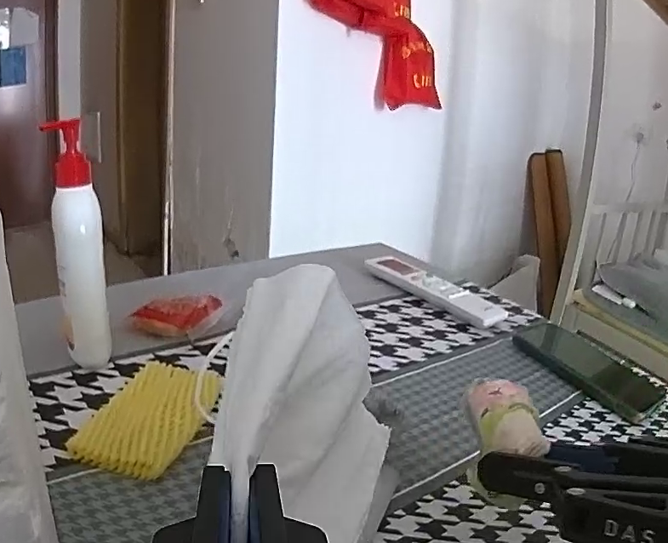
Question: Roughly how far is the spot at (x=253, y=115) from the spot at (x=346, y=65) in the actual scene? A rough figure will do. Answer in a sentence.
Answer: My estimate is 1 foot.

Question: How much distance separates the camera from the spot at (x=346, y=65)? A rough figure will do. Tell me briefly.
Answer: Maybe 5 feet.

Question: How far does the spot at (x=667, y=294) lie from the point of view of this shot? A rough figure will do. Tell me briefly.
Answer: Around 5 feet.

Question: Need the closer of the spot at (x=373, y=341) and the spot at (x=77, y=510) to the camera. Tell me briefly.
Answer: Going with the spot at (x=77, y=510).

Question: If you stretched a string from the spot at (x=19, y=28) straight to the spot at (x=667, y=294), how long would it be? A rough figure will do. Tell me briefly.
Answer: Close to 13 feet.

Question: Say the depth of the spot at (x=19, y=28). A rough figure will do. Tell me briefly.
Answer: Approximately 10 feet.

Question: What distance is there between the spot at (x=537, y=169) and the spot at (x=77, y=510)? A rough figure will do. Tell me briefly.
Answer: 8 feet or so.

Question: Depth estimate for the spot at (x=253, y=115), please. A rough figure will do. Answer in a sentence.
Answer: That's 5 feet.

